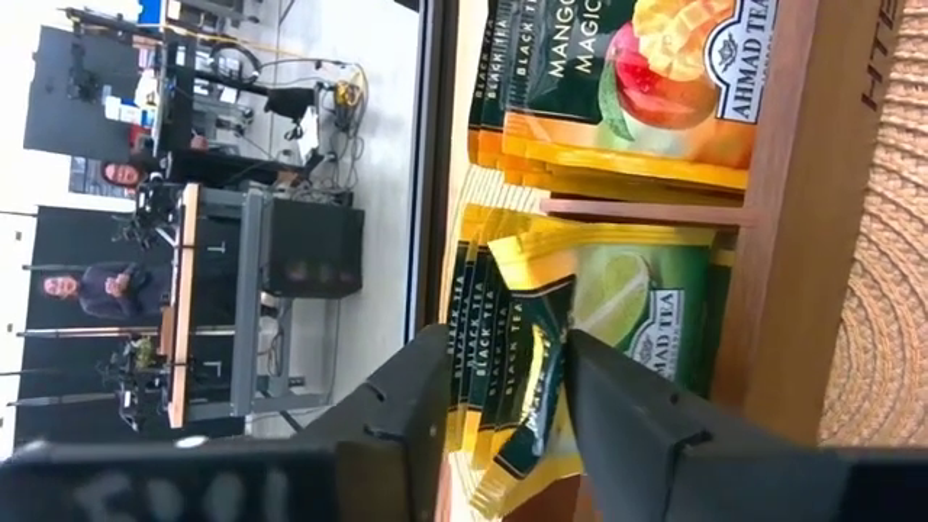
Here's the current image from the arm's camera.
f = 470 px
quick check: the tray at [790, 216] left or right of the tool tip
right
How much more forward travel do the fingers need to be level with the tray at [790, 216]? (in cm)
0.5 centimetres
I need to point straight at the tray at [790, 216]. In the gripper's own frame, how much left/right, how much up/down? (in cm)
right 6.2 centimetres and up 3.0 centimetres
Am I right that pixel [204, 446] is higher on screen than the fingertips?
no
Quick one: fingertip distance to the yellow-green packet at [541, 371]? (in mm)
9 millimetres
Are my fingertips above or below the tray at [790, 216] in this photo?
below
